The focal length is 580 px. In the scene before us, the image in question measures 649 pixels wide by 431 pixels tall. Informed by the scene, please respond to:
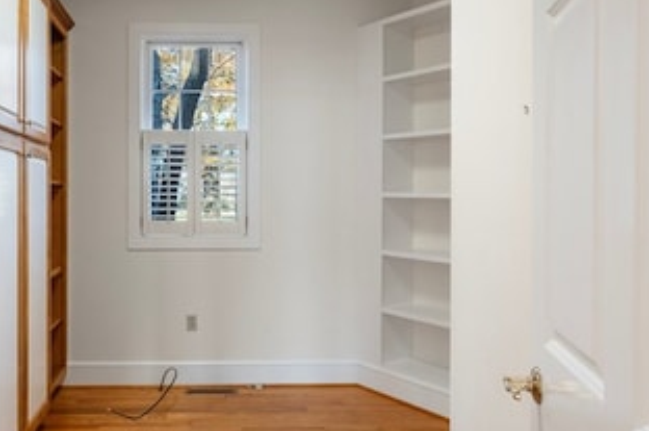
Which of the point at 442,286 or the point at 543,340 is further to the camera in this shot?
the point at 442,286

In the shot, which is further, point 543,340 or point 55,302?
point 55,302

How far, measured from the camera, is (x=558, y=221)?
1.05m

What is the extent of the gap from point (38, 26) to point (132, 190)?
1.26m

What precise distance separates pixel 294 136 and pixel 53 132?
1.50 m

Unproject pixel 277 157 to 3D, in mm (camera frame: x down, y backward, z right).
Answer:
(-378, -3735, -325)

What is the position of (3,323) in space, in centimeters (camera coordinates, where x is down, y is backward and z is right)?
(42, -205, -123)

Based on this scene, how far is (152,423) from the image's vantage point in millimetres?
2965

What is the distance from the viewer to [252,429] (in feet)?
9.82

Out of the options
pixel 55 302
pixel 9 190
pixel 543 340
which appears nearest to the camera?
pixel 543 340

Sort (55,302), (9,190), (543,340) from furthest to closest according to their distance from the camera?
(55,302), (9,190), (543,340)

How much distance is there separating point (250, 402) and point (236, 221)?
1.10 metres

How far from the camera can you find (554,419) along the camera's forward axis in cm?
106

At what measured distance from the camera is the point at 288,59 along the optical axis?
3715 mm

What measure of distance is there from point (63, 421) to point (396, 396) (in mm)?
1895

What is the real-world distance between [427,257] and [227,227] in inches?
47.7

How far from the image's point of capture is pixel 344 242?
3.84m

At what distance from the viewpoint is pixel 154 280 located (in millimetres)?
3563

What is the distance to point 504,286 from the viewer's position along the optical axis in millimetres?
1698

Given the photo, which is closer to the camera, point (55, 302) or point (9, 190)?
point (9, 190)

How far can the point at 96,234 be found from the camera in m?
3.47

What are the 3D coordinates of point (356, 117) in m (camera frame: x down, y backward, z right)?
(-0.63, -3.81, 0.17)

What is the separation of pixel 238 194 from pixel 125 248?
0.80 meters
